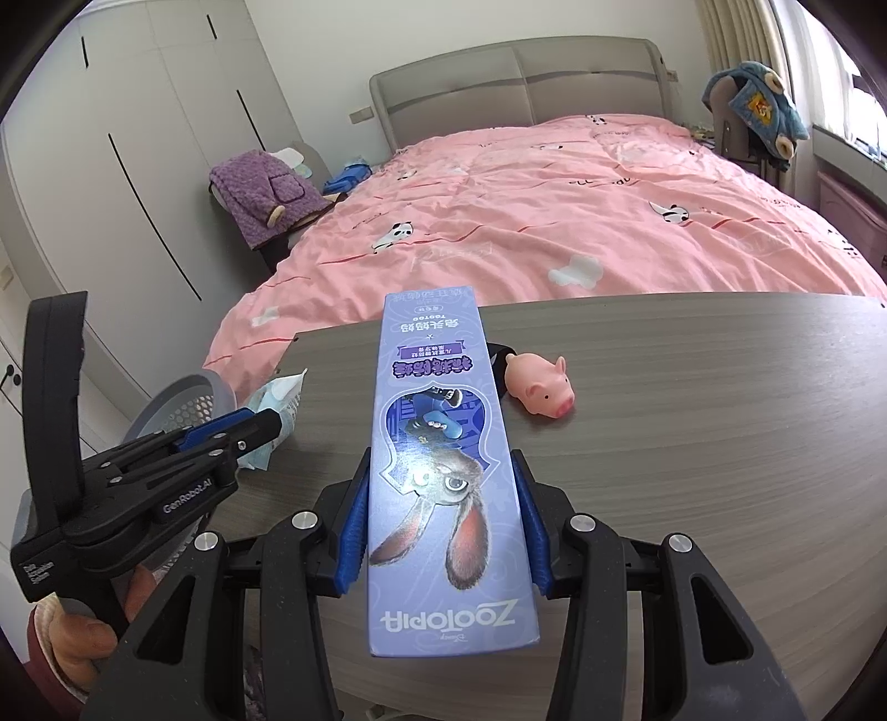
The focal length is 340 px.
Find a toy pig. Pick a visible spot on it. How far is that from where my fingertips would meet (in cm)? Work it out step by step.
Where the fingertips would meet: at (447, 465), depth ~ 12.9 cm
Toy pig: at (538, 389), depth ~ 19.8 cm
Ahead = object depth - fingertip depth = 19.8 - 12.9 = 6.9 cm
Right of the fingertips ~ 5.5 cm
Down from the fingertips ~ -2.6 cm
Straight-line distance = sqrt(ahead**2 + right**2 + down**2) = sqrt(6.9**2 + 5.5**2 + (-2.6)**2) = 9.2 cm
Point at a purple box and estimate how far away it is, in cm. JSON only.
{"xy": [444, 444], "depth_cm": 10.3}
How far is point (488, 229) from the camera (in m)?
0.547
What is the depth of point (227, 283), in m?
1.405
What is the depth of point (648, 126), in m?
1.126
